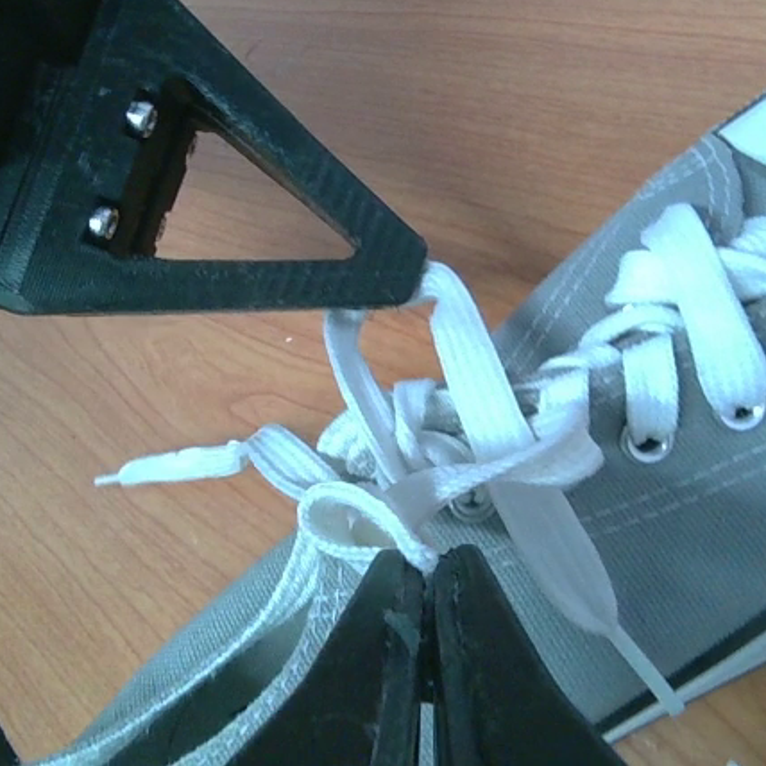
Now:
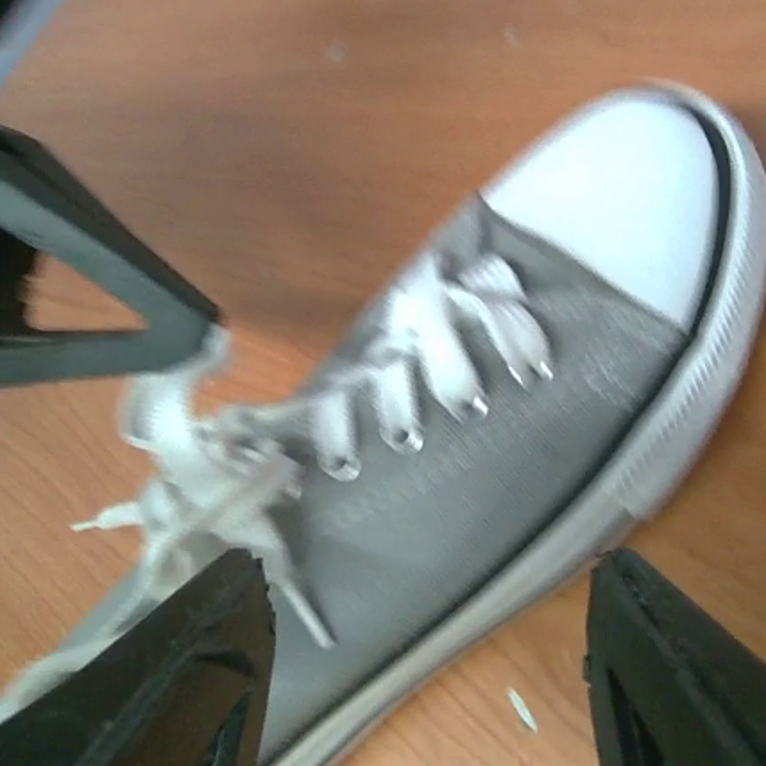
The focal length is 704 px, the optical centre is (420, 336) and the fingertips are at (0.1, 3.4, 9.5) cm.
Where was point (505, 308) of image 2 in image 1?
out of view
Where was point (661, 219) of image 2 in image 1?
out of view
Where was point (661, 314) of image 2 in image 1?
out of view
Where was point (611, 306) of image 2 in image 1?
out of view
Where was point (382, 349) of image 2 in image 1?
[617, 324]
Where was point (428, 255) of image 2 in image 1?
[677, 207]
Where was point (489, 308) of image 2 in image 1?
out of view
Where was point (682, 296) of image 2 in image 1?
out of view
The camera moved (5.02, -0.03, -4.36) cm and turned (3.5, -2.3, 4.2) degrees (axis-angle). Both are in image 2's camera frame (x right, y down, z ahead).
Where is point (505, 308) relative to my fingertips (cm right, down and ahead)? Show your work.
In image 1: out of view, so can't triangulate
Depth by eye ≈ 15.6 cm
Right of the camera = (x − centre x) × depth / focal length = (505 − 420) × 15.6 / 704 = 1.9 cm
Down from the camera = (y − centre y) × depth / focal length = (308 − 336) × 15.6 / 704 = -0.6 cm
From the fingertips = (right, down, depth) − fingertips = (1.9, -0.6, 15.6) − (0.1, 3.4, 9.5) = (1.8, -4.0, 6.1) cm
Would closing now pinch that exact spot? no
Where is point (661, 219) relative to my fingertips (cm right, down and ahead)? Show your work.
In image 1: out of view, so can't triangulate
Depth by eye ≈ 16.0 cm
Right of the camera = (x − centre x) × depth / focal length = (661 − 420) × 16.0 / 704 = 5.5 cm
Down from the camera = (y − centre y) × depth / focal length = (219 − 336) × 16.0 / 704 = -2.7 cm
From the fingertips = (right, down, depth) − fingertips = (5.5, -2.7, 16.0) − (0.1, 3.4, 9.5) = (5.4, -6.1, 6.5) cm
Would closing now pinch that exact spot? no
